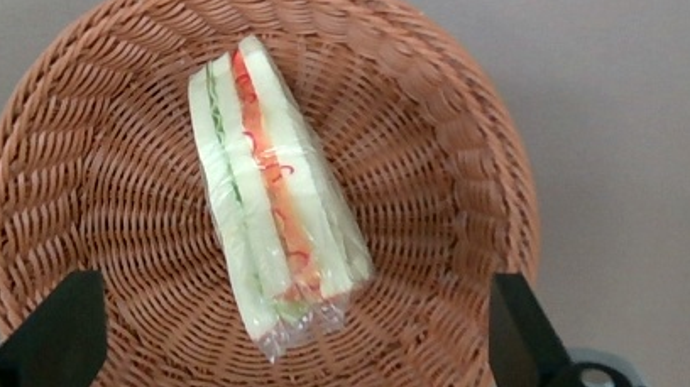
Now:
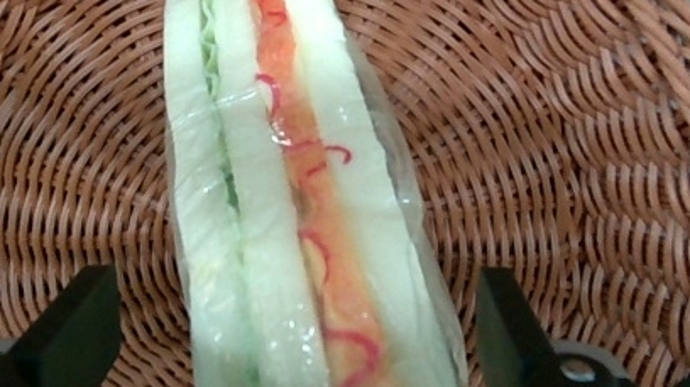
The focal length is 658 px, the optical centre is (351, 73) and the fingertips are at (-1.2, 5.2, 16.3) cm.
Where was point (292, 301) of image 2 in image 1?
[269, 240]
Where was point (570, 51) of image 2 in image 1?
[424, 89]
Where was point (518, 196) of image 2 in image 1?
[411, 174]
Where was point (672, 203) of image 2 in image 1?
[486, 170]
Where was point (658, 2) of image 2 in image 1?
[459, 65]
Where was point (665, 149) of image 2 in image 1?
[478, 142]
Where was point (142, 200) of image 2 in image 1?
[187, 203]
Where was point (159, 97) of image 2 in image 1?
[190, 142]
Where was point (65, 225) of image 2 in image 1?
[142, 223]
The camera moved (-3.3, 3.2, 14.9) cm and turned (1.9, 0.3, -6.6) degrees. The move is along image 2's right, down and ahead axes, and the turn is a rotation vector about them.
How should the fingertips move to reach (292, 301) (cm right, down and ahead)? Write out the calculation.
Match in image 1: (269, 240)
Lens distortion: small
Corrected for the turn = (269, 240) rotated by (-1.9, -0.3, 6.6) degrees = (245, 253)
Shift in y = 253 − 301 = -48 px
Pixels from centre = 253 − 73 = 180 px
Depth = (focal length × move down − pixels from centre × move ahead) ÷ shift = (658 × 3.2 − 180 × 14.9) ÷ (-48) = (2105.6 − 2682) ÷ (-48) = -576.4 ÷ (-48) = 12.0 cm
Right of the camera = (x − centre x) × depth ÷ focal length = (292 − 351) × 12.0 ÷ 658 = -1.1 cm
Down from the camera = (y − centre y) × depth ÷ focal length = (301 − 73) × 12.0 ÷ 658 = 4.2 cm
From the fingertips = (right, down, depth) − fingertips = (-1.1, 4.2, 12.0) − (-1.2, 5.2, 16.3) = (0.1, -1.0, -4.3) cm
If I closed now, would that point be between the fingertips? no
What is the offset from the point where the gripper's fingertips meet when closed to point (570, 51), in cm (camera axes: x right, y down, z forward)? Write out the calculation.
Match in image 1: (424, 89)
Lens distortion: small
Corrected for the turn = (424, 89) rotated by (-1.9, -0.3, 6.6) degrees = (417, 119)
Shift in x = 417 − 570 = -153 px
Pixels from centre = 417 − 351 = 66 px
Depth = (focal length × move right − pixels from centre × move ahead) ÷ shift = (658 × (-3.3) − 66 × 14.9) ÷ (-153) = (-2171.4 − 983.4) ÷ (-153) = -3154.8 ÷ (-153) = 20.6 cm
Right of the camera = (x − centre x) × depth ÷ focal length = (570 − 351) × 20.6 ÷ 658 = 6.9 cm
Down from the camera = (y − centre y) × depth ÷ focal length = (51 − 73) × 20.6 ÷ 658 = -0.7 cm
From the fingertips = (right, down, depth) − fingertips = (6.9, -0.7, 20.6) − (-1.2, 5.2, 16.3) = (8.1, -5.9, 4.3) cm
If I closed now, would that point be between the fingertips? no
